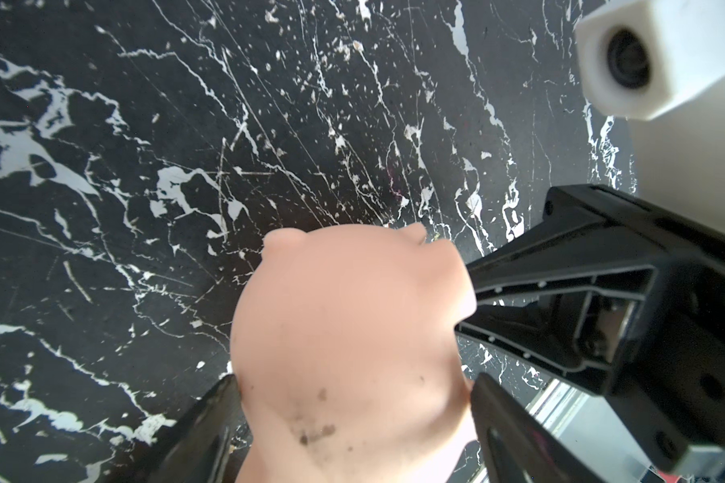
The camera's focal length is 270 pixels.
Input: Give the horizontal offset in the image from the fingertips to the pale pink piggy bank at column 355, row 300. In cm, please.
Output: Left: 0.1 cm.
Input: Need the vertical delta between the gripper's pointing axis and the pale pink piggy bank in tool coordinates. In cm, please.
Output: Up: 3.2 cm.
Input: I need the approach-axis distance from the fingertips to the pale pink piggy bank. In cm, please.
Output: 0.6 cm.
